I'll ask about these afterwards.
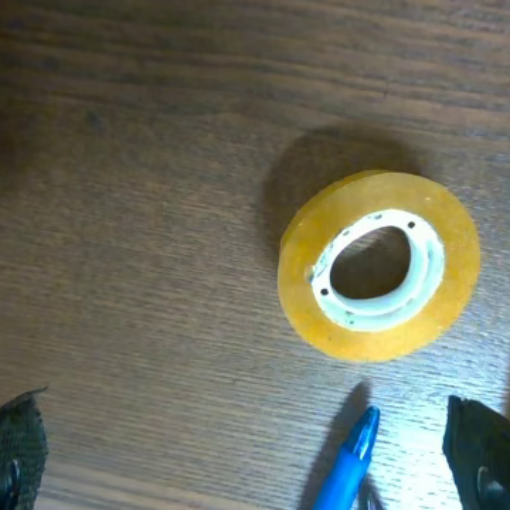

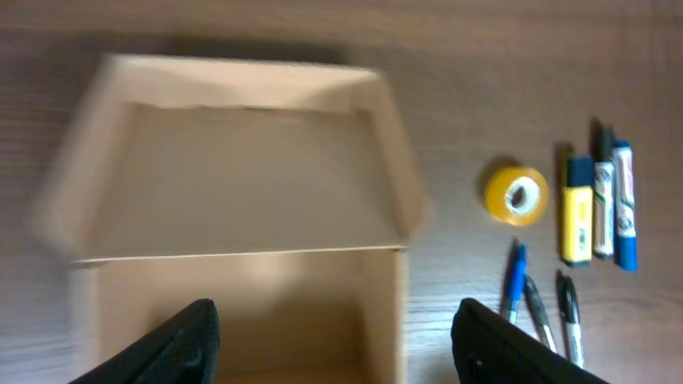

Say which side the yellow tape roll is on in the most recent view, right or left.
Right.
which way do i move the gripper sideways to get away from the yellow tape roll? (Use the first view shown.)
Left.
